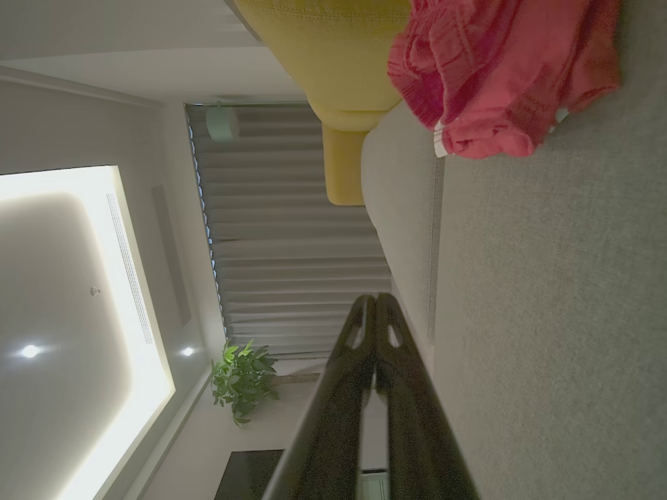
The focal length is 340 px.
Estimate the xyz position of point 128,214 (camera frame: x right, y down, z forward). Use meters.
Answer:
(-1.729, -0.295, 3.115)

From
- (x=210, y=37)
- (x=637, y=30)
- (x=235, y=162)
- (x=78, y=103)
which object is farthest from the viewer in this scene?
(x=235, y=162)

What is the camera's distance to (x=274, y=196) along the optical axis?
12.764 feet

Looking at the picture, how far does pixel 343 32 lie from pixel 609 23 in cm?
49.0

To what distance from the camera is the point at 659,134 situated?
11.1cm

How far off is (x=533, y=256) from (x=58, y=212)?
10.176 feet

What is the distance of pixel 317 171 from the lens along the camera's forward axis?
3.798 meters

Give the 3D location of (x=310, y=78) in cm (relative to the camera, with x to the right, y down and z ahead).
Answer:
(-5.4, -42.1, 88.8)

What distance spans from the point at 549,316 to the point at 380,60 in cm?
59.5

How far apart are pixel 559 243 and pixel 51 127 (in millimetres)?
3093

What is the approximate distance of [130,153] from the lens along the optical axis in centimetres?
330.6

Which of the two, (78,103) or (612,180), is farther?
(78,103)

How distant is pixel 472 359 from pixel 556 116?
0.206 meters

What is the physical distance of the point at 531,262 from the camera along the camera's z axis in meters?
0.189

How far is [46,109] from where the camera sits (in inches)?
94.27

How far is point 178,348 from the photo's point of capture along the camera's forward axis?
3.905 metres

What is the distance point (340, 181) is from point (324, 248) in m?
1.203

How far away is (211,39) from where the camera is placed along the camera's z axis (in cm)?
173.2

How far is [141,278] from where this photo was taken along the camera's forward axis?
10.562ft

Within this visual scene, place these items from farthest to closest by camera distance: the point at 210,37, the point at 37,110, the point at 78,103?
the point at 78,103, the point at 37,110, the point at 210,37

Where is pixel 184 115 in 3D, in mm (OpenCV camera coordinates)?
(-1483, -1343, 3715)

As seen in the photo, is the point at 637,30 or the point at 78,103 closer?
the point at 637,30

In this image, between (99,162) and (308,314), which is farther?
(308,314)
